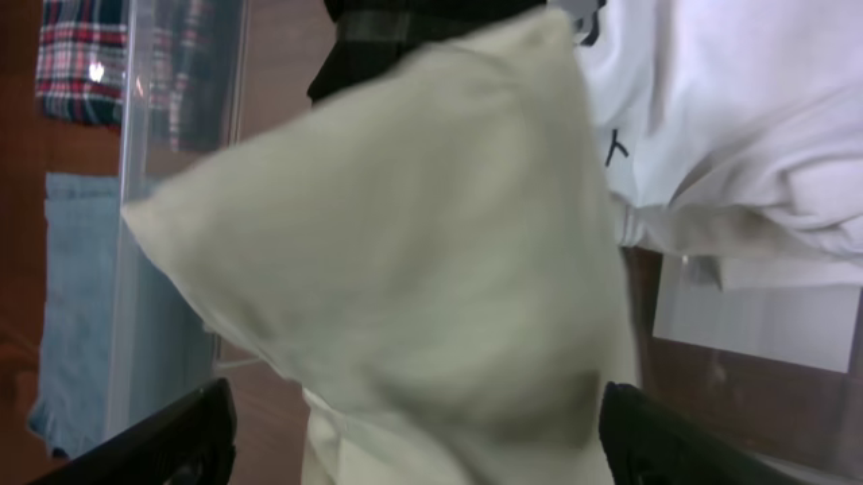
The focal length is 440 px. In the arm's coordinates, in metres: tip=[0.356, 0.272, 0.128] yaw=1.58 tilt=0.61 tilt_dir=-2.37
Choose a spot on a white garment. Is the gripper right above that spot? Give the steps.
White garment: at (726, 78)
Going straight down, the gripper lands at: (548, 311)
Offset right in the picture ≈ 0.066 m
Offset up in the picture ≈ 0.087 m
Picture right, in the arm's axes = (cos(yaw), sin(yaw)) = (cos(1.58), sin(1.58)) = (-0.009, 1.000)
Picture up, in the arm's axes = (-sin(yaw), cos(yaw)) = (-1.000, -0.009)
Move = offset right · picture right + offset up · picture up = 0.066 · (-0.009, 1.000) + 0.087 · (-1.000, -0.009) = (-0.088, 0.065) m
Goal = tip + move = (0.356, 0.272) + (-0.088, 0.065) = (0.268, 0.337) m
Distance to move = √((-0.088)² + 0.065²) = 0.109 m
Lined up (within 0.02 m)? 0.109 ≥ 0.02, so no
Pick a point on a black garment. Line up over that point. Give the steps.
Black garment: at (384, 26)
Going straight down, the gripper lands at: (548, 311)
Offset right in the picture ≈ -0.055 m
Offset up in the picture ≈ 0.124 m
Picture right, in the arm's axes = (cos(yaw), sin(yaw)) = (cos(1.58), sin(1.58)) = (-0.009, 1.000)
Picture up, in the arm's axes = (-sin(yaw), cos(yaw)) = (-1.000, -0.009)
Move = offset right · picture right + offset up · picture up = -0.055 · (-0.009, 1.000) + 0.124 · (-1.000, -0.009) = (-0.124, -0.056) m
Goal = tip + move = (0.356, 0.272) + (-0.124, -0.056) = (0.232, 0.216) m
Distance to move = √((-0.124)² + (-0.056)²) = 0.136 m
Lined up before the move (within 0.02 m)? 0.136 ≥ 0.02, so no
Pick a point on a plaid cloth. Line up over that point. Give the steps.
Plaid cloth: at (82, 35)
Going straight down, the gripper lands at: (548, 311)
Offset right in the picture ≈ -0.314 m
Offset up in the picture ≈ 0.178 m
Picture right, in the arm's axes = (cos(yaw), sin(yaw)) = (cos(1.58), sin(1.58)) = (-0.009, 1.000)
Picture up, in the arm's axes = (-sin(yaw), cos(yaw)) = (-1.000, -0.009)
Move = offset right · picture right + offset up · picture up = -0.314 · (-0.009, 1.000) + 0.178 · (-1.000, -0.009) = (-0.175, -0.316) m
Goal = tip + move = (0.356, 0.272) + (-0.175, -0.316) = (0.181, -0.044) m
Distance to move = √((-0.175)² + (-0.316)²) = 0.361 m
Lined up before the move (within 0.02 m)? 0.361 ≥ 0.02, so no
